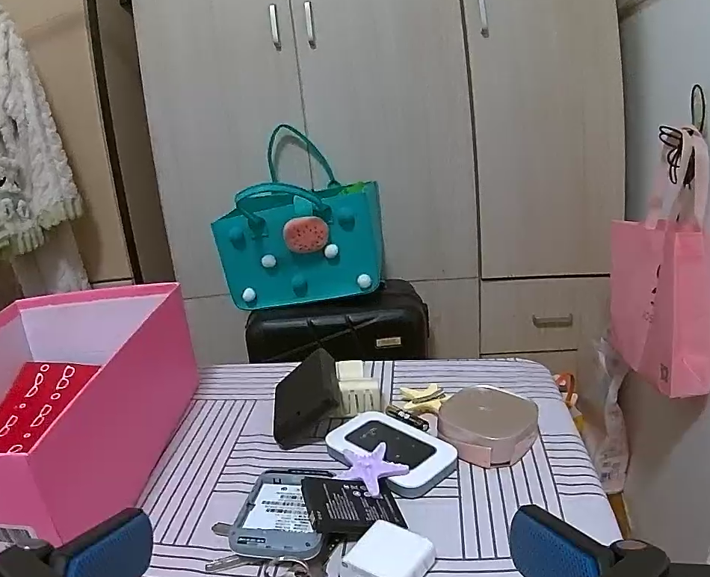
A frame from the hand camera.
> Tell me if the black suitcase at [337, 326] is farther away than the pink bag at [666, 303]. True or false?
true
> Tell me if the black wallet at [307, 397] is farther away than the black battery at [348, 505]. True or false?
true
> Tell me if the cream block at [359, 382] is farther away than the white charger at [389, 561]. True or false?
true
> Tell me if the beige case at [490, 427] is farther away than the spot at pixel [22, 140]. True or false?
false
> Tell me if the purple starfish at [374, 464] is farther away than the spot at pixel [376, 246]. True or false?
false
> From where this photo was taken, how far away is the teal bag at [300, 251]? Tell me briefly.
The estimated depth of the teal bag at [300, 251] from the camera is 40.8 in.
